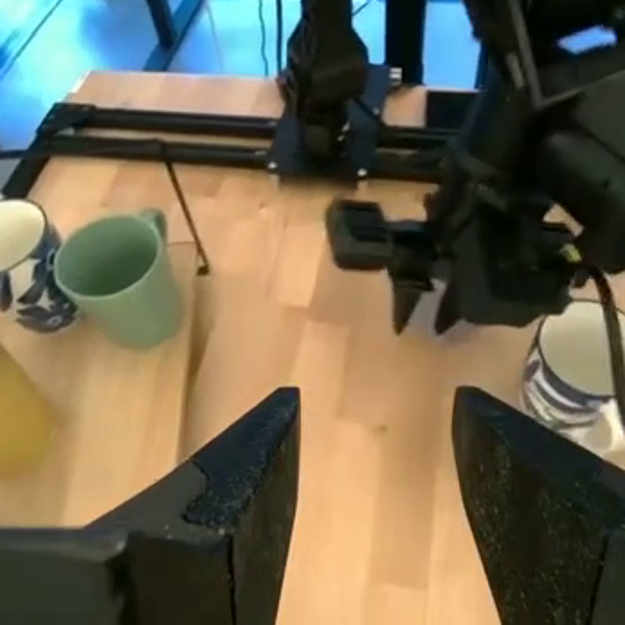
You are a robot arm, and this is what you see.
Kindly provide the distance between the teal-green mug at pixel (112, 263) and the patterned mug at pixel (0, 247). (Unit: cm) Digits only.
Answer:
8.9
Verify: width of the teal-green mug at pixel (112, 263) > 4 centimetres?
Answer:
Yep
